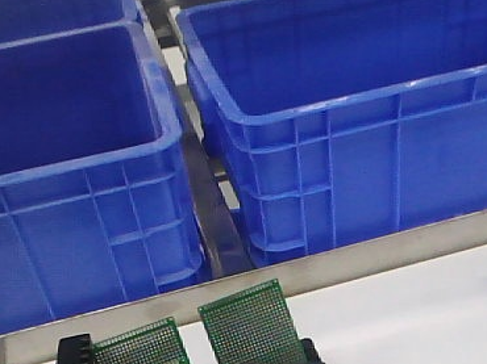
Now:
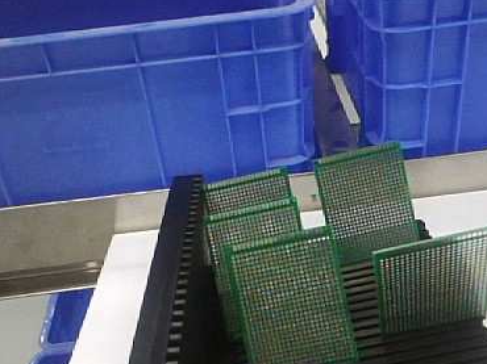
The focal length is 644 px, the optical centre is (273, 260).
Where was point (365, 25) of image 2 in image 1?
[234, 144]
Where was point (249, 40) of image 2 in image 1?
[121, 177]
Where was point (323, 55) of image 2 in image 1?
[200, 139]
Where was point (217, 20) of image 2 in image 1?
[86, 164]
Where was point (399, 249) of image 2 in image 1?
out of view
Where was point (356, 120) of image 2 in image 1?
[240, 209]
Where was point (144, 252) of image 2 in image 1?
out of view
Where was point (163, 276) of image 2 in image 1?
out of view
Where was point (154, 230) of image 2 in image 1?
out of view
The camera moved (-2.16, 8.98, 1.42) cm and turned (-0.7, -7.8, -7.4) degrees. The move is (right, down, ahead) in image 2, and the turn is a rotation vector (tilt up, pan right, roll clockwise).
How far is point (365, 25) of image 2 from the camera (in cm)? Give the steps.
Match in image 1: (234, 144)
Lens distortion: small
Without the rotation = (234, 144) rotated by (0.7, 7.8, 7.4) degrees = (337, 137)
Shift in y = 137 - 25 = 112 px
Pixels from centre = 137 - 260 = -123 px
Depth = (focal length × move down - pixels from centre × move ahead) / shift = (644 × 8.98 - (-123) × 1.42) / 112 = (5783.12 - (-174.66)) / 112 = 5957.78 / 112 = 53.2 cm
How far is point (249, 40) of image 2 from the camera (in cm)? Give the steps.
Match in image 1: (121, 177)
Lens distortion: small
Without the rotation = (121, 177) rotated by (0.7, 7.8, 7.4) degrees = (223, 158)
Shift in y = 158 - 40 = 118 px
Pixels from centre = 158 - 260 = -102 px
Depth = (focal length × move down - pixels from centre × move ahead) / shift = (644 × 8.98 - (-102) × 1.42) / 118 = (5783.12 - (-144.84)) / 118 = 5927.96 / 118 = 50.2 cm
